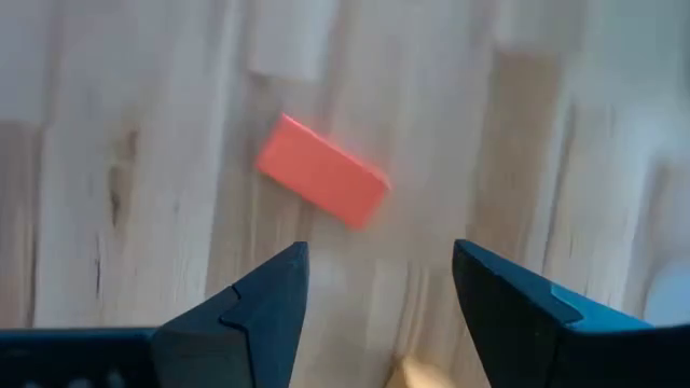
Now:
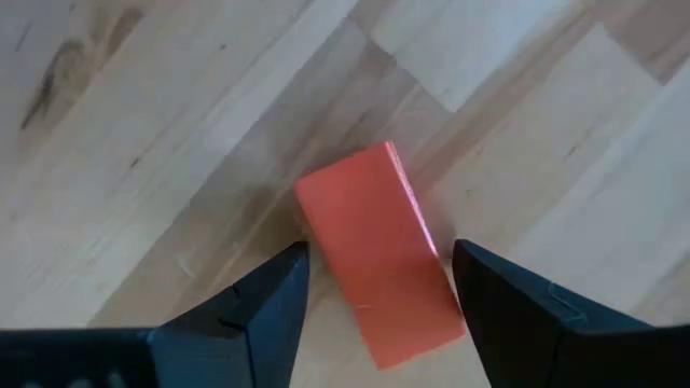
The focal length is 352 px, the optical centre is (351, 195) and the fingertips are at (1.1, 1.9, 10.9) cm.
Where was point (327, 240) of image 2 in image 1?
[296, 182]
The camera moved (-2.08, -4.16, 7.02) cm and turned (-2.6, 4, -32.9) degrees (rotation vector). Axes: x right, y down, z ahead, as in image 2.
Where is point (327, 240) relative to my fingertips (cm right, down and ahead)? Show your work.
Same point in image 1: (296, 182)
Lens distortion: small
Without the rotation = (296, 182) rotated by (2.6, -4, 32.9) degrees = (292, 131)
Disparity in y = 131 − 240 = -109 px
Pixels from centre = 131 − 195 = -64 px
Depth = (focal length × move down − pixels from centre × move ahead) ÷ disparity = (352 × (-4.16) − (-64) × 7.02) ÷ (-109) = (-1464.32 − (-449.28)) ÷ (-109) = -1015.04 ÷ (-109) = 9.3 cm
Right of the camera = (x − centre x) × depth ÷ focal length = (327 − 351) × 9.3 ÷ 352 = -0.6 cm
Down from the camera = (y − centre y) × depth ÷ focal length = (240 − 195) × 9.3 ÷ 352 = 1.2 cm
Offset = (right, down, depth) − fingertips = (-0.6, 1.2, 9.3) − (1.1, 1.9, 10.9) = (-1.7, -0.7, -1.6) cm
Between the fingers? maybe
